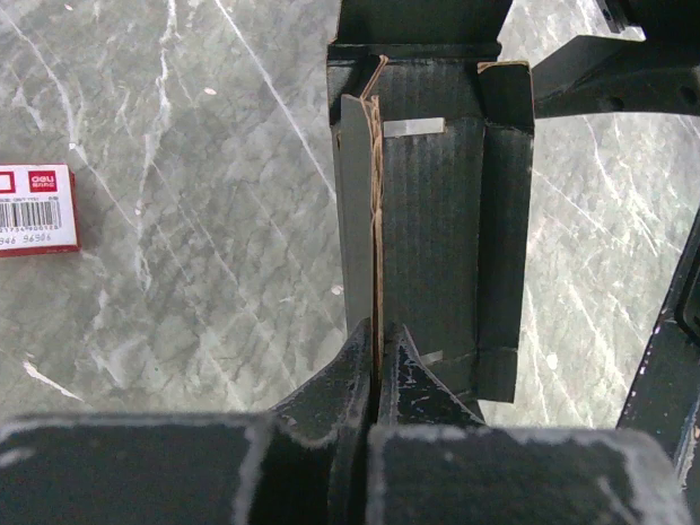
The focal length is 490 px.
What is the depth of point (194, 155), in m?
0.260
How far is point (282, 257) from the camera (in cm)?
27.1
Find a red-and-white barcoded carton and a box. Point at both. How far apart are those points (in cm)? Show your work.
Red-and-white barcoded carton: pixel (0, 206), depth ≈ 20.7 cm
Box: pixel (432, 181), depth ≈ 21.4 cm
Offset across the image ≈ 18.7 cm
Depth offset = 21.4 - 20.7 = 0.7 cm
Total distance = √(offset across the image² + depth offset²) = √(18.7² + 0.7²) = 18.7 cm
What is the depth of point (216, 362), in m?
0.247
